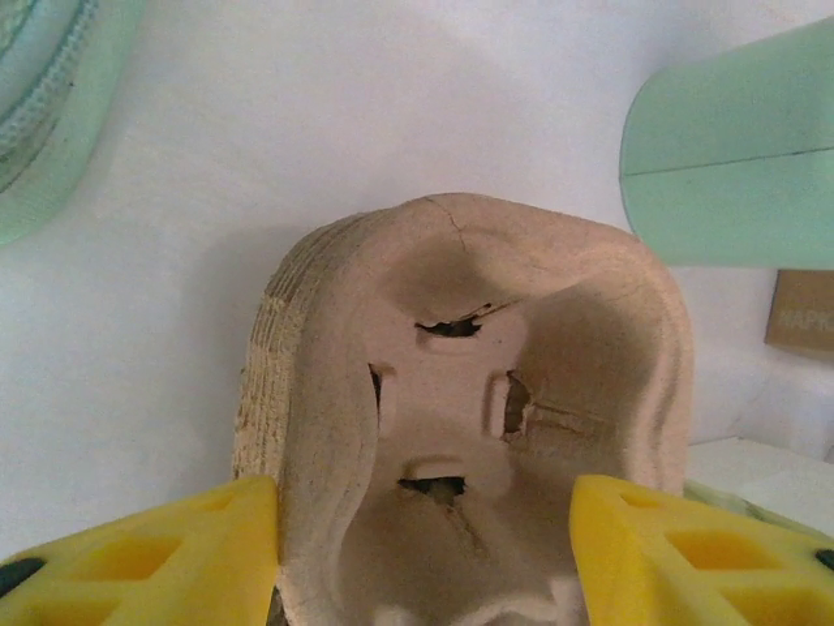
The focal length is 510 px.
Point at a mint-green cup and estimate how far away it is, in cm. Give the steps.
Pixel: (727, 153)
Edges: (727, 52), (727, 265)
Size in pixels = 265 - 52 = 213 px
Actual size: about 9.5 cm
Distance = focal length * actual size / size in pixels = 510 * 9.5 / 213 = 22.7 cm
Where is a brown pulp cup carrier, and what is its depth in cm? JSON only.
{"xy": [461, 352], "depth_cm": 15.9}
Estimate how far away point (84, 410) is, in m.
0.144
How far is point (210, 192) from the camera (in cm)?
15.5
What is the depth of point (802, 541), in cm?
6.6
